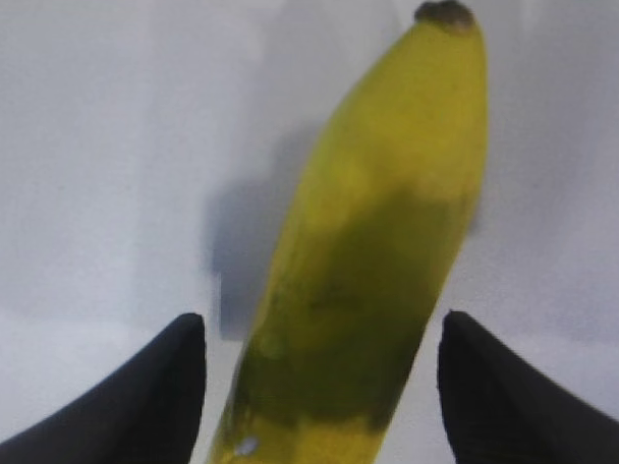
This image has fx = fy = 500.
Could you estimate how far the banana @ (x=375, y=264) is from the camera?
(A) 31 centimetres
(B) 17 centimetres
(C) 5 centimetres
(D) 9 centimetres
(D) 9 centimetres

Could you estimate how far the surface at (x=583, y=332) is from the camera?
(A) 6 centimetres
(B) 13 centimetres
(B) 13 centimetres

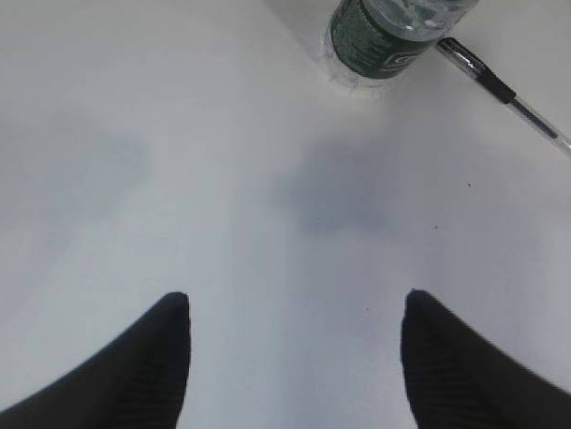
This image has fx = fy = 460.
Could you estimate how far the surface at (x=10, y=52) is from the camera?
(A) 82 centimetres
(B) 40 centimetres
(C) 28 centimetres
(D) 57 centimetres
(C) 28 centimetres

Could you estimate how far the surface at (x=114, y=332) is from the camera?
(A) 13 centimetres
(B) 19 centimetres
(C) 28 centimetres
(C) 28 centimetres

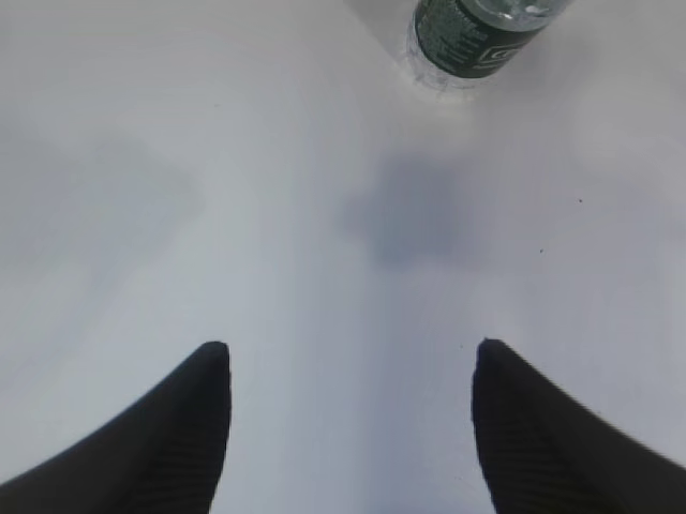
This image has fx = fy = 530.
Could you estimate how far the bottle @ (x=473, y=36) is from the camera?
(A) 25 centimetres
(B) 37 centimetres
(A) 25 centimetres

Could you estimate how far the surface at (x=492, y=228) is from the camera?
(A) 32 centimetres
(B) 62 centimetres
(A) 32 centimetres

